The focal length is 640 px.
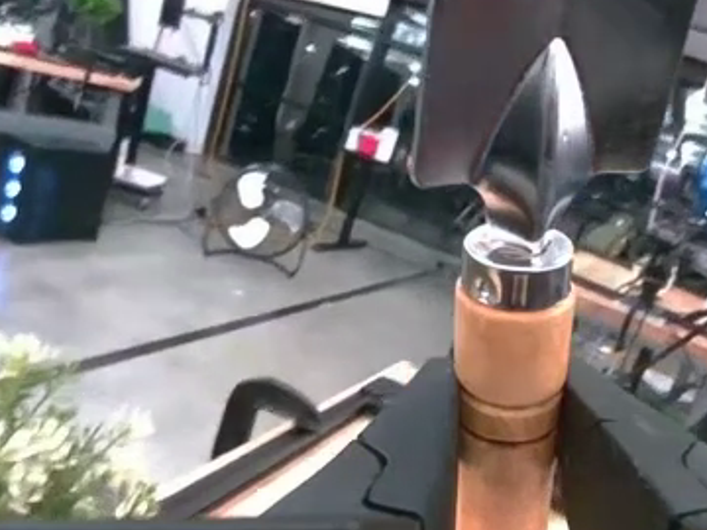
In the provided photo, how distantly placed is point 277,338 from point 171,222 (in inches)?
73.92

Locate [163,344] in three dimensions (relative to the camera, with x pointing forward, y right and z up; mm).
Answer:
(3083, -855, -370)

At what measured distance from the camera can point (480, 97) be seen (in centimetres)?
8.7

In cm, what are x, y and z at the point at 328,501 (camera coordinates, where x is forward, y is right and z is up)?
(6.2, -0.2, -2.3)

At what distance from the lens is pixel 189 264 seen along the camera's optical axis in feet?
13.80

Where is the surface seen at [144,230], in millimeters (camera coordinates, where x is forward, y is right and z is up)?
(4594, -1394, 229)

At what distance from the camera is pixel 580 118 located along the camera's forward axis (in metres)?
0.08

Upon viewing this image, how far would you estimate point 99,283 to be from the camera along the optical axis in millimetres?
3561

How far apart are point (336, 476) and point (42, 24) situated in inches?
167.03

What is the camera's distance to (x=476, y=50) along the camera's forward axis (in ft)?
0.28

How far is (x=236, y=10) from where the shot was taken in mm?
5117

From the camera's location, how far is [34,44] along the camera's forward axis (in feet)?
12.16

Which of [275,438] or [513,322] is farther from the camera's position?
[275,438]

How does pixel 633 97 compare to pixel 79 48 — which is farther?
pixel 79 48

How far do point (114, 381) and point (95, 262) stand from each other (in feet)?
4.35

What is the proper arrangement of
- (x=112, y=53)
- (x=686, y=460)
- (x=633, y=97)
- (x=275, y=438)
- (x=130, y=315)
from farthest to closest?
1. (x=112, y=53)
2. (x=130, y=315)
3. (x=275, y=438)
4. (x=633, y=97)
5. (x=686, y=460)

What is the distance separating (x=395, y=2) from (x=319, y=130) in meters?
1.10

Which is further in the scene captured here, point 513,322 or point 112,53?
point 112,53

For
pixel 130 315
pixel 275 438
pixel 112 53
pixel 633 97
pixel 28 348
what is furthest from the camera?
pixel 112 53

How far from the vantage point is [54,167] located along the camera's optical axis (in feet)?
12.64

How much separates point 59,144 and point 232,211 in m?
1.10

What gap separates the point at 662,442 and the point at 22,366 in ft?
0.80

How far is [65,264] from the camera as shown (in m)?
3.72
